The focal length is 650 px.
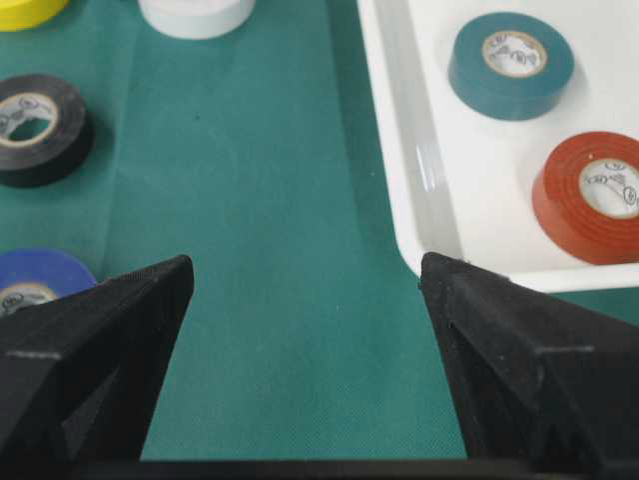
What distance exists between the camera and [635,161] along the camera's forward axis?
1.123ft

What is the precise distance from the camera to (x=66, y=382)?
0.10 m

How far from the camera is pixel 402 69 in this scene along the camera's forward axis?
15.59 inches

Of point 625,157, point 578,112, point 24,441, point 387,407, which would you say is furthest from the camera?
point 578,112

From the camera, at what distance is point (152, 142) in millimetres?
368

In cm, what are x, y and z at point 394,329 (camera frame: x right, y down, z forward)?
(3.9, 3.8, 31.6)

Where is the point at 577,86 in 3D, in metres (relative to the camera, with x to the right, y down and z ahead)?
(0.159, -0.099, 0.393)

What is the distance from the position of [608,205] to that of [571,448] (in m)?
0.30

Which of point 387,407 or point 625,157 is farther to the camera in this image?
point 625,157

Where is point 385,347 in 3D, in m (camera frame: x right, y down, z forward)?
(0.034, 0.047, 0.311)

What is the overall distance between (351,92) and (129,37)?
145 millimetres

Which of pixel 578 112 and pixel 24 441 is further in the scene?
pixel 578 112

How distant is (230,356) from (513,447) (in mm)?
208

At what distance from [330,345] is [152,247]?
4.17 inches

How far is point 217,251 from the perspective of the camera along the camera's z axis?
335mm

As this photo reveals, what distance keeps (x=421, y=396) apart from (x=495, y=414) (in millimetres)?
185

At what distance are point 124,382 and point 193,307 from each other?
195mm

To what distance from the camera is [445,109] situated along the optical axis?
382mm

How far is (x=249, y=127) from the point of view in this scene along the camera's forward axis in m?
0.37

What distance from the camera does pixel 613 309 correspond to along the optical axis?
1.060 feet

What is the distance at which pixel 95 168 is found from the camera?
358 millimetres

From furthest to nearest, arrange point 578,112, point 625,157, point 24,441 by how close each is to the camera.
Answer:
point 578,112, point 625,157, point 24,441

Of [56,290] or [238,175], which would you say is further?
[238,175]
